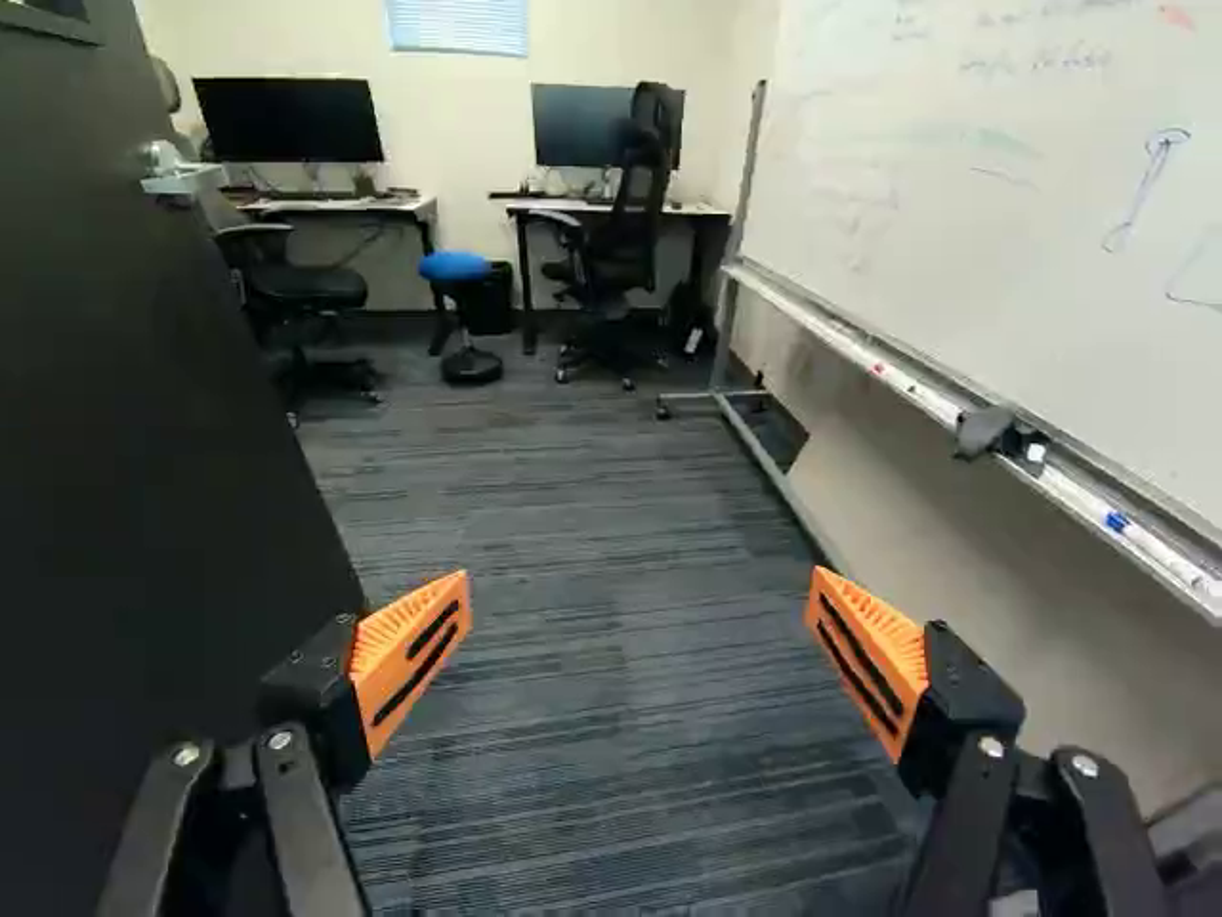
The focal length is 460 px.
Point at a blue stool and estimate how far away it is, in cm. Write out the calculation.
Position in the image: (464, 277)
Endpoints: (464, 253), (464, 383)
Apparent size = 383 - 253 = 130 px
Physical size: about 61.0 cm
Distance = focal length * physical size / apparent size = 460 * 61.0 / 130 = 215.8 cm
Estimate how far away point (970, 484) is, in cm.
98.4
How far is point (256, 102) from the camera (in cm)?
215.5
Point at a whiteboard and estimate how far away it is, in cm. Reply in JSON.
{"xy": [990, 172], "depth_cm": 76.5}
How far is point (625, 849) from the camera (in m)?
0.834
